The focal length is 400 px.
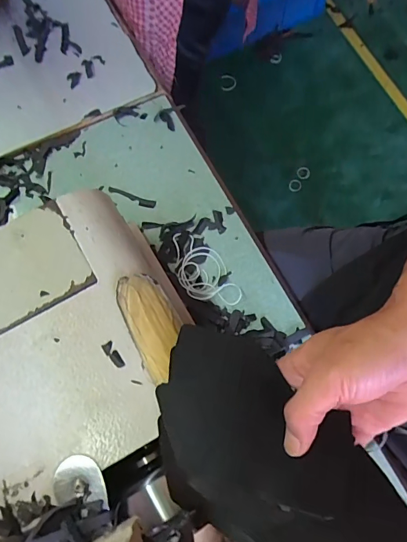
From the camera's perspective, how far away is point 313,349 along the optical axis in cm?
26.9

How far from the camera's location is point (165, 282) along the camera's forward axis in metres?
0.474

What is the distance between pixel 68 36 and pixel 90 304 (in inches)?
21.13

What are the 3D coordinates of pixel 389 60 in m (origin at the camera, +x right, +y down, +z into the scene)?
(1.086, -1.231, 2.310)

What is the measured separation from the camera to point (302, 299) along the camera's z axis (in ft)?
1.688

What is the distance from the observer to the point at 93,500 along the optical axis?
0.929 ft

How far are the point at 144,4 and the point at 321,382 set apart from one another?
651mm

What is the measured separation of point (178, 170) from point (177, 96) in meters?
1.542

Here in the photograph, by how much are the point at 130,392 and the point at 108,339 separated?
0.148ft

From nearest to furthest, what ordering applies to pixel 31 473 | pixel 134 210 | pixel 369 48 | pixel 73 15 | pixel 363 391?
pixel 363 391 → pixel 31 473 → pixel 134 210 → pixel 73 15 → pixel 369 48

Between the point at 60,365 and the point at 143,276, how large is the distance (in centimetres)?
9.8

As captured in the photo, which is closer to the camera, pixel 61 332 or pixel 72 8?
pixel 61 332

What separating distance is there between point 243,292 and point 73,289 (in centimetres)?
21.6

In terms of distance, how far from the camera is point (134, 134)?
0.575 metres

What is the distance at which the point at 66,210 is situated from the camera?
35.6 centimetres

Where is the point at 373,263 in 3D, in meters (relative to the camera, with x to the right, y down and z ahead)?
(0.203, -0.009, 0.473)

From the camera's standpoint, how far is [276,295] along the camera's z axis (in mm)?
480

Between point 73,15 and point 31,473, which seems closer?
point 31,473

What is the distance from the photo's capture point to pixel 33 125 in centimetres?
58.7

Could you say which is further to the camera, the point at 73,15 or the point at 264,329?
the point at 73,15

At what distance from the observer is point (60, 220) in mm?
355

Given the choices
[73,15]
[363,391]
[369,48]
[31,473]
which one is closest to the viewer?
[363,391]

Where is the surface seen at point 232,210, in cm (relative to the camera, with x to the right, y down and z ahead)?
(3.9, -8.0, 52.1)
